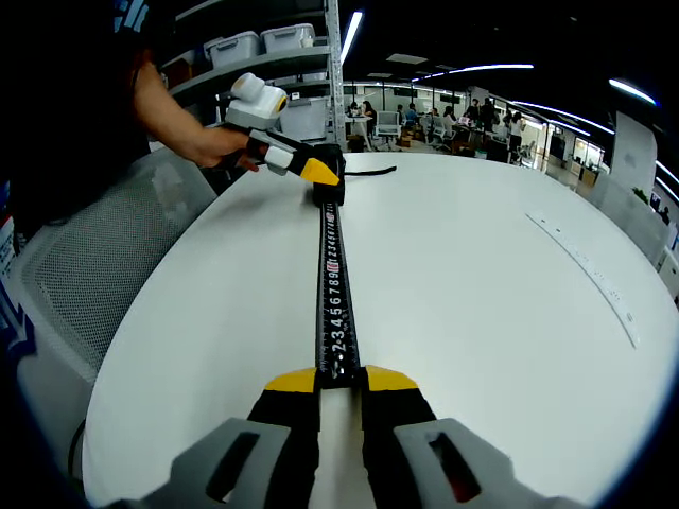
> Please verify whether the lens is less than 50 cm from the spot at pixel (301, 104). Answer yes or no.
no
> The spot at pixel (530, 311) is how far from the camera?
14.3 cm
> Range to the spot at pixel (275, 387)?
7.9 cm
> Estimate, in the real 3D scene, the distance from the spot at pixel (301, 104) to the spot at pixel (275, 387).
132.8 cm
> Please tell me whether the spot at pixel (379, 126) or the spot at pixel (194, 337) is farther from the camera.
the spot at pixel (379, 126)
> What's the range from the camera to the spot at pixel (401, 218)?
27.5 cm
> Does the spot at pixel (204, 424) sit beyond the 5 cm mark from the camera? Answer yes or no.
yes
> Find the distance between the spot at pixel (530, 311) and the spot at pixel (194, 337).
28.6 cm
